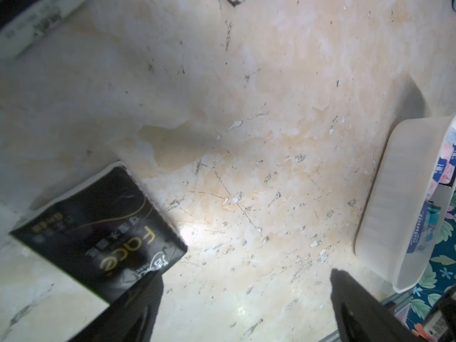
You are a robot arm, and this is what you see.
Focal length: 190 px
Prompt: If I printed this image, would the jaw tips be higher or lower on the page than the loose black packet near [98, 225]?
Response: lower

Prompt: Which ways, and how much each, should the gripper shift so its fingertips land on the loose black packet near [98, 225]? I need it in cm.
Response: 7 cm left, 3 cm up and 1 cm forward

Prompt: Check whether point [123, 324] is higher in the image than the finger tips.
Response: no

